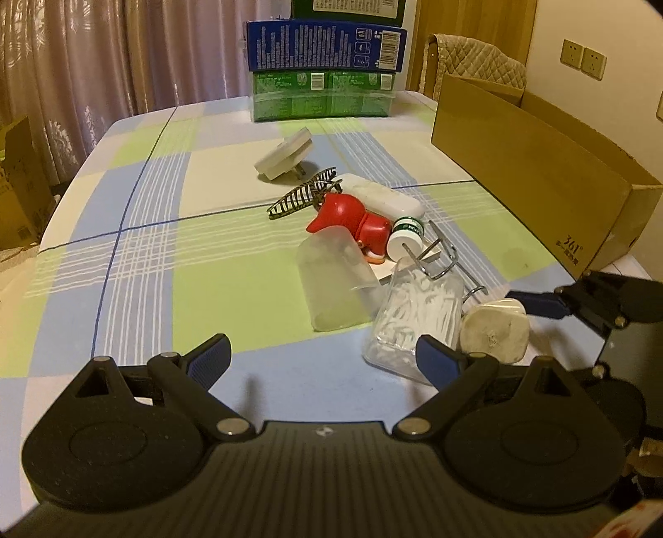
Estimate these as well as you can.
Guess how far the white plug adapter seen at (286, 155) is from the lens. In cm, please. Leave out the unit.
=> 32.3
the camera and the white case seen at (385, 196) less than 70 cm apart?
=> Yes
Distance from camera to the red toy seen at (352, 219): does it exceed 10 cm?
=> Yes
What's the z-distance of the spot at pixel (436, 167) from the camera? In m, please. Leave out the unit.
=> 0.417
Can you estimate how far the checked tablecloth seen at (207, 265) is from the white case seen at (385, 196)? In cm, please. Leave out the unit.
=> 18.6
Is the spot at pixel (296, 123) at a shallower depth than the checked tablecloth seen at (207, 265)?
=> No
